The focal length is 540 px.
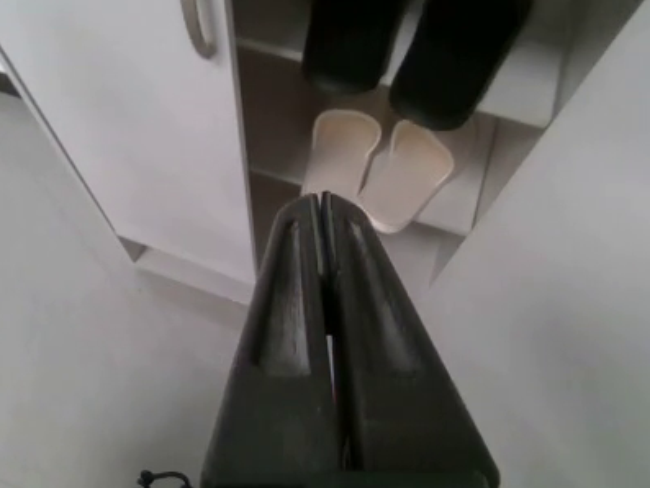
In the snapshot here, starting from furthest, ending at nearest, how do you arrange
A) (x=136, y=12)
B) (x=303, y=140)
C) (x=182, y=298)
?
(x=182, y=298) > (x=303, y=140) > (x=136, y=12)

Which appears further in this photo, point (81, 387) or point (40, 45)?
point (81, 387)

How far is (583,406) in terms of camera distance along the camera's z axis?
1.660ft

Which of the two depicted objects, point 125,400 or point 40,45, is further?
point 125,400

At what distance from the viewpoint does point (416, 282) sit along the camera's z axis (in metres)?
0.94

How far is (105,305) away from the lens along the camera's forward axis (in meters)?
1.07

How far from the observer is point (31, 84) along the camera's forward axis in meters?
0.58

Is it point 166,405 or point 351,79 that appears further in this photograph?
point 166,405

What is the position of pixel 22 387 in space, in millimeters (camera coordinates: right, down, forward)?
(-587, 278, 1007)

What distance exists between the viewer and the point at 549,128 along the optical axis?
0.46 meters

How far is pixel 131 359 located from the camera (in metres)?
1.03

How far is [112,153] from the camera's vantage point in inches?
26.58

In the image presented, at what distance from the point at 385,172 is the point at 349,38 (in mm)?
244

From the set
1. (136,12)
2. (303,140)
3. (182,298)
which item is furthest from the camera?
(182,298)

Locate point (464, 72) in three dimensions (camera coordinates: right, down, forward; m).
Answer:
(0.131, -0.163, 0.525)

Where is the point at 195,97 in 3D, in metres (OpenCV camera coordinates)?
(-0.126, -0.143, 0.518)

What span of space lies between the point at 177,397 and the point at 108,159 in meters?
0.52

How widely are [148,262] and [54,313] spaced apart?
215 millimetres

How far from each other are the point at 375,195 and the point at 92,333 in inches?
26.15

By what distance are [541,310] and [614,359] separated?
89mm

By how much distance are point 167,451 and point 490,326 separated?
659mm

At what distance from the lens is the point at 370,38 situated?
1.748 feet

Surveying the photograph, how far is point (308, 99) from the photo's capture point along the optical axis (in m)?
0.79
